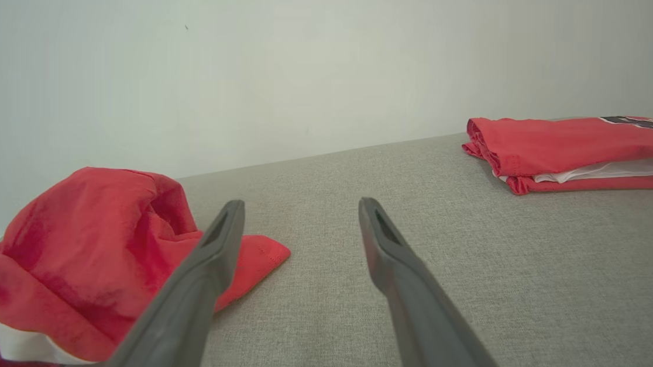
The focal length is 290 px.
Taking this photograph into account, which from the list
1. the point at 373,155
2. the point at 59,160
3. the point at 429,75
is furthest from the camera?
the point at 59,160

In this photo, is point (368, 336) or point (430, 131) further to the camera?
point (430, 131)

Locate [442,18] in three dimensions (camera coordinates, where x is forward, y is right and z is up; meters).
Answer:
(0.517, 0.203, 0.289)

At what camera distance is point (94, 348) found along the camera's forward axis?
166 millimetres

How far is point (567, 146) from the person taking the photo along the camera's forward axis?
279mm

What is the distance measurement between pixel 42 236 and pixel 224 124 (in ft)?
1.533

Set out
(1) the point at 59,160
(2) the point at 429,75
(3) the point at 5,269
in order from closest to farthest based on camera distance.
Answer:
(3) the point at 5,269, (2) the point at 429,75, (1) the point at 59,160

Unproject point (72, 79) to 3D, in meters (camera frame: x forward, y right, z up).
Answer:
(0.612, -0.579, 0.240)

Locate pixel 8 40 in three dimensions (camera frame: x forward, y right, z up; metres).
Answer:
(0.584, -0.720, 0.329)

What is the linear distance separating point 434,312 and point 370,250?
3.0 centimetres

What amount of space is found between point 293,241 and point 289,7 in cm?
45.5

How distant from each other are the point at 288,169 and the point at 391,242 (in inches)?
13.96

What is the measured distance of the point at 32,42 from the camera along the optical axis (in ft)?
1.914

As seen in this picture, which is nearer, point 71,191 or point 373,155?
point 71,191

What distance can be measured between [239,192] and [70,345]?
0.810ft

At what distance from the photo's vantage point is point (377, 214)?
100 mm

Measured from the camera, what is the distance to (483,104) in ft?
1.882

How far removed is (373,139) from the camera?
621 mm

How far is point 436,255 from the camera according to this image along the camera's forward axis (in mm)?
226

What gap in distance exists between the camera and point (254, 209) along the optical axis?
1.099 feet

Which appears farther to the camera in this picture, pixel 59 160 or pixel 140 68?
pixel 59 160

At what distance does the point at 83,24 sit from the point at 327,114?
54.1 centimetres

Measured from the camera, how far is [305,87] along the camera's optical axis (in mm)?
586
